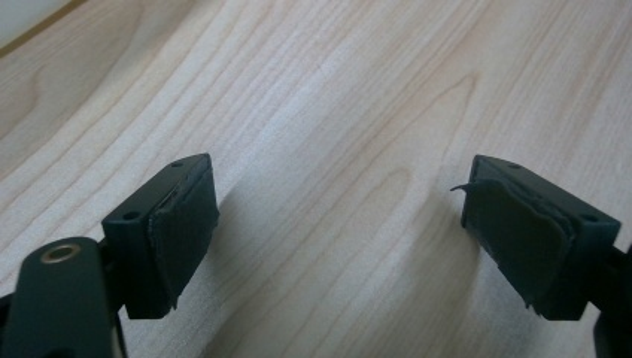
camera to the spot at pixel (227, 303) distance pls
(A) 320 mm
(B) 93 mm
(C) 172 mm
B
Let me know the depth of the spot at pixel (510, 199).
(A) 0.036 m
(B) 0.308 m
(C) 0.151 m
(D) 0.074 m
D
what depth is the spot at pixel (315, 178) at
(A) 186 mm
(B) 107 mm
B
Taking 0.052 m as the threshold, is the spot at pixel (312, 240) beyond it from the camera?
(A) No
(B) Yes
B
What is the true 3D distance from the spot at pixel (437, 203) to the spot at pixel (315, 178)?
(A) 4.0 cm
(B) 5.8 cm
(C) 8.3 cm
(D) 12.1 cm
A
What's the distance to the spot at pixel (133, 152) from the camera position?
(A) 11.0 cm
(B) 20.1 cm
A
